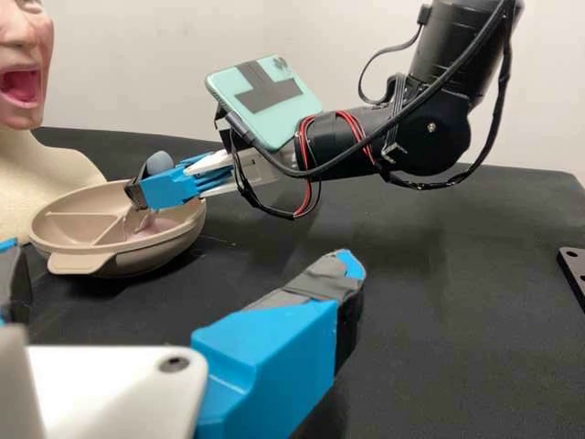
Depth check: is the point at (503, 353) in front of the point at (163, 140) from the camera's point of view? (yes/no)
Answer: Yes.
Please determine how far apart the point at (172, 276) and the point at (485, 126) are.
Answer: Roughly 0.562 metres.
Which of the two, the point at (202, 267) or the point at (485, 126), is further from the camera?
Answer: The point at (485, 126).
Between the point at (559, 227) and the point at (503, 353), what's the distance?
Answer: Roughly 0.243 metres.
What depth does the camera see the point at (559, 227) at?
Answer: Roughly 0.480 metres.
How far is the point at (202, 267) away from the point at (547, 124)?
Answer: Roughly 0.574 metres.
